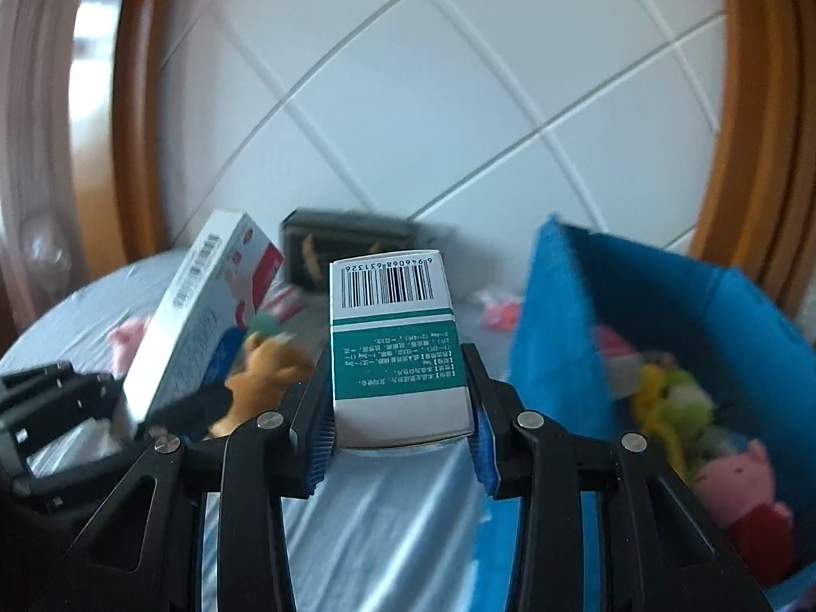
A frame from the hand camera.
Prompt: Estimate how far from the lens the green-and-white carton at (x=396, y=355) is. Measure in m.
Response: 0.095m

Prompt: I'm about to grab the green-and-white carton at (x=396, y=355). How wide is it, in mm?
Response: 36mm

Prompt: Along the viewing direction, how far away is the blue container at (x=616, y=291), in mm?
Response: 517mm

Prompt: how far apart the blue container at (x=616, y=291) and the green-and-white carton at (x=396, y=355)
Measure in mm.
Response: 559mm

